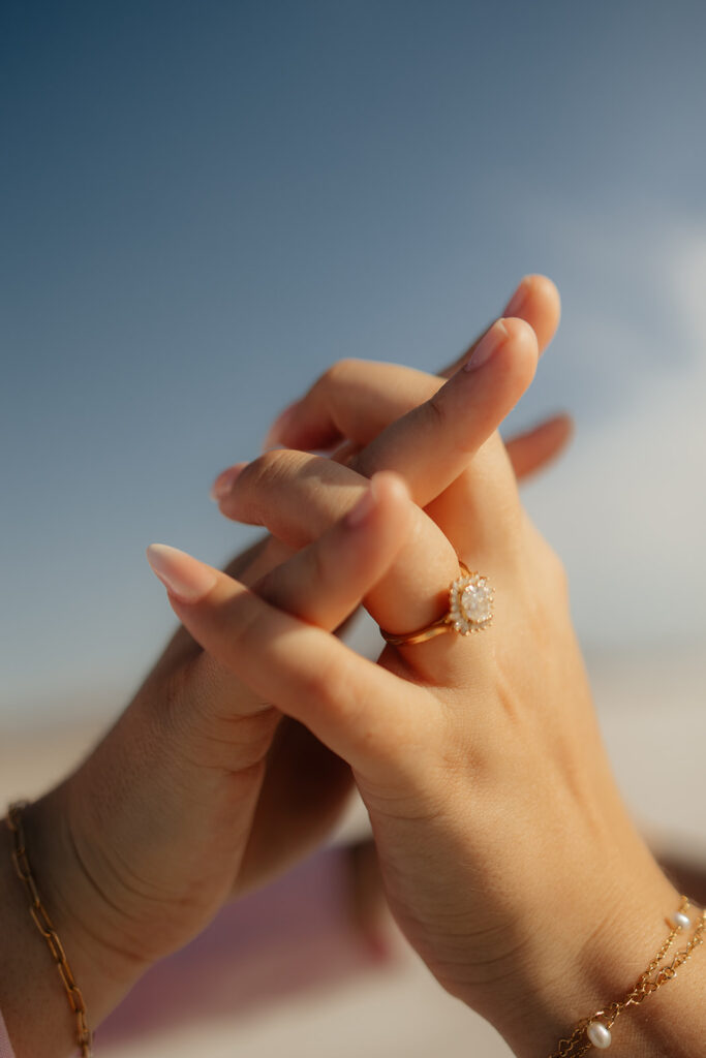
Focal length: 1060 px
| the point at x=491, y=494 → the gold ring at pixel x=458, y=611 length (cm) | 3.1 |
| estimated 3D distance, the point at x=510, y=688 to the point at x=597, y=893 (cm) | 3.8 |
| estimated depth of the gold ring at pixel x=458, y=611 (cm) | 17.9 |
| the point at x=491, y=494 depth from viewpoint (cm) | 20.1 |
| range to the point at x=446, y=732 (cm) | 17.5 |
